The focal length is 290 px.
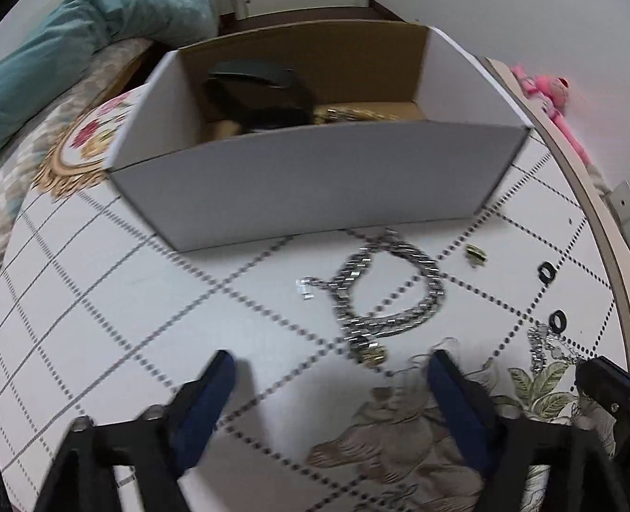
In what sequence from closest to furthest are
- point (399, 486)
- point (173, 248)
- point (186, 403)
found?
point (186, 403), point (399, 486), point (173, 248)

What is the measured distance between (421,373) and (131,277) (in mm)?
165

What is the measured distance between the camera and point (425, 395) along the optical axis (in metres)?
0.11

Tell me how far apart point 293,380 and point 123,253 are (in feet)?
0.43

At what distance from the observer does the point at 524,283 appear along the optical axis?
0.433 ft

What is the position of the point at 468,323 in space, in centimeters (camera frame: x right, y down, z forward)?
(7.5, 3.2, 12.5)

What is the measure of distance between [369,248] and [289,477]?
118mm

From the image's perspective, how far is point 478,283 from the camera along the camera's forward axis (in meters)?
0.13

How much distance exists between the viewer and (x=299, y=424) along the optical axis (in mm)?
110

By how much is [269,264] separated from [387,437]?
100mm

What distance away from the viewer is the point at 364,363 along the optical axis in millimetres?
121

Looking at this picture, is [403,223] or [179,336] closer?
[179,336]

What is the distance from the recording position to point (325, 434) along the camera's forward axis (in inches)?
4.24

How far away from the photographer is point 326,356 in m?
0.12

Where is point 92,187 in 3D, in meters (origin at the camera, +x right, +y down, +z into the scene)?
(-0.189, -0.061, 0.188)

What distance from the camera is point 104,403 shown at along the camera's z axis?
0.373 ft

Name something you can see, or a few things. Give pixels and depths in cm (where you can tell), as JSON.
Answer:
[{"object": "heavy silver chain", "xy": [385, 293]}, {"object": "open white cardboard box", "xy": [309, 180], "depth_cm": 11.5}]

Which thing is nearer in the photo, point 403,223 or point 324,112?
point 403,223
